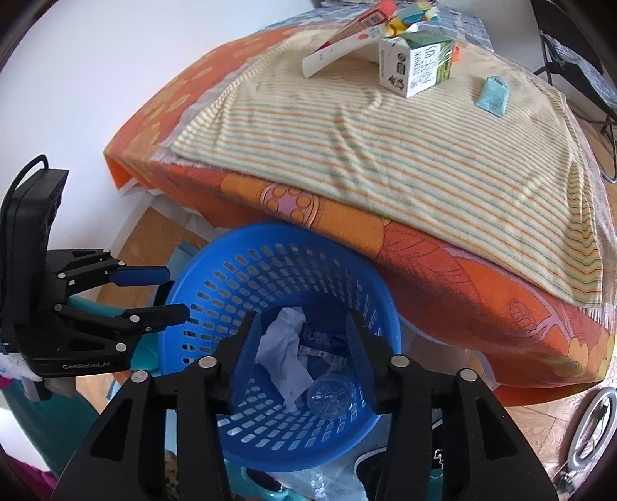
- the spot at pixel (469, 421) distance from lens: 4.2 centimetres
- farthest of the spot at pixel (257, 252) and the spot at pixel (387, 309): the spot at pixel (257, 252)
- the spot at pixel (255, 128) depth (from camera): 23.0 centimetres
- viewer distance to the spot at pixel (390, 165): 16.9 centimetres
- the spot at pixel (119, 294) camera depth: 65.1 centimetres
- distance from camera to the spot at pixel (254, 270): 31.5 centimetres
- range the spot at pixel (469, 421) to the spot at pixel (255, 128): 28.4 centimetres
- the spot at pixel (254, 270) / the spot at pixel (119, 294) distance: 68.7 centimetres
